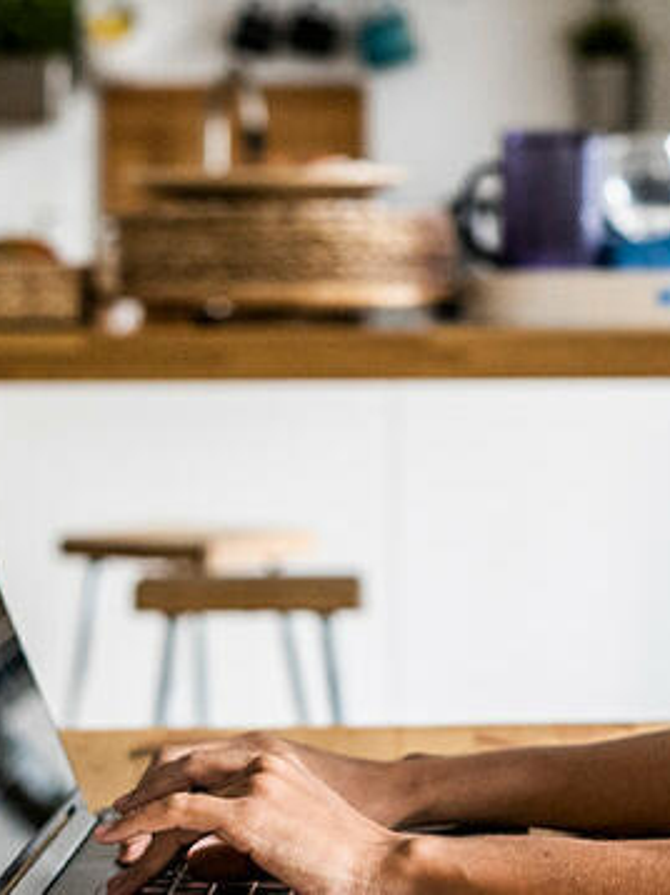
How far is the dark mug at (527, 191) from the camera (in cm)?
282.0
